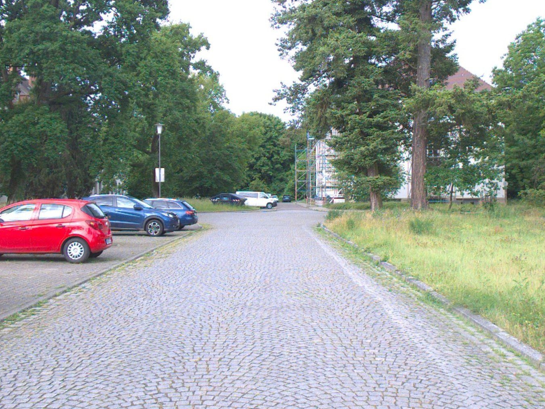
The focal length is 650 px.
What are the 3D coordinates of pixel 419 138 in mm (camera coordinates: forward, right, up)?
(37419, 8468, 3618)

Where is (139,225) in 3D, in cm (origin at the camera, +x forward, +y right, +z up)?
(2607, -527, -78)

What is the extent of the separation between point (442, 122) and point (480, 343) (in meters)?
28.5

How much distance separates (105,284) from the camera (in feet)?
40.9

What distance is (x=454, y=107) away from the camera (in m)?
31.2

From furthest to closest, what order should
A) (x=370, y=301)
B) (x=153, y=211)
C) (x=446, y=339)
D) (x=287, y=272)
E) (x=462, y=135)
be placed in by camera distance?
(x=462, y=135) > (x=153, y=211) > (x=287, y=272) > (x=370, y=301) > (x=446, y=339)

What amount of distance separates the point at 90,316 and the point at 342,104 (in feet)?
104

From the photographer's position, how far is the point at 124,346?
687 centimetres

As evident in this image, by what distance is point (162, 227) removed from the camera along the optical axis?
85.8 feet

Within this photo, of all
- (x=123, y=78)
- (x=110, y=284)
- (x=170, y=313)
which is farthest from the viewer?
(x=123, y=78)

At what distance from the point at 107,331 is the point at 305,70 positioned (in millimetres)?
32815

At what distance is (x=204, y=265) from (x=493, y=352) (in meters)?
8.77

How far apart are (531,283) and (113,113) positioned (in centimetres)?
3999

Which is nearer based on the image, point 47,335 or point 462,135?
point 47,335

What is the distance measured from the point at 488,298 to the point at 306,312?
7.85 feet

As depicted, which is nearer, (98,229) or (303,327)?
(303,327)

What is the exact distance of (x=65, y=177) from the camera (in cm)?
6331

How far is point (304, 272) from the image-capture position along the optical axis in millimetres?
13422

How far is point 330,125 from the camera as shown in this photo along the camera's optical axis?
38091 mm

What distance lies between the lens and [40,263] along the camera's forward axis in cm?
1642

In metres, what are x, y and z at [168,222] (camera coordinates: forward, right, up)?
(26.09, -4.15, -0.69)

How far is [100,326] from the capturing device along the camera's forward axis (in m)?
8.05
